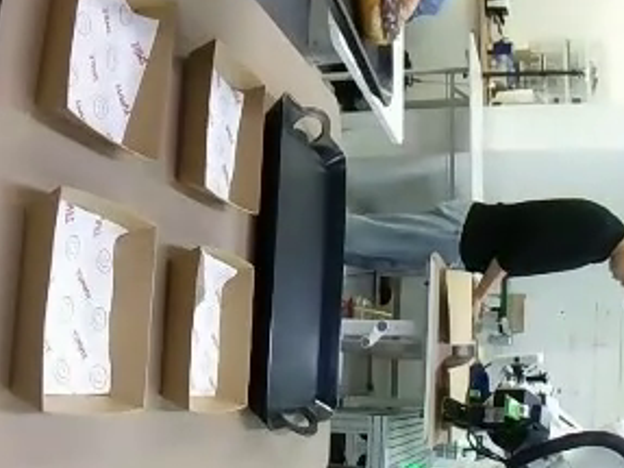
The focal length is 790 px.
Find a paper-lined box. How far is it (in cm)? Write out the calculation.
Pixel: (83, 316)
Edges: (76, 412), (95, 199)
Size in pixels = sqrt((95 - 76)^2 + (412 - 199)^2) = 214 px
Real size: about 15.1 cm
Depth = focal length * real size / size in pixels = 790 * 15.1 / 214 = 55.7 cm
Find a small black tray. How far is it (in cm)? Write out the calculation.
Pixel: (296, 316)
Edges: (291, 429), (306, 109)
Size in pixels = sqrt((306 - 291)^2 + (429 - 109)^2) = 320 px
Real size: about 41.6 cm
Depth = focal length * real size / size in pixels = 790 * 41.6 / 320 = 102.7 cm
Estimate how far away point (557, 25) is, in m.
4.767
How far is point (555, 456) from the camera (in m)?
1.017
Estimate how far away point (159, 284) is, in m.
0.666
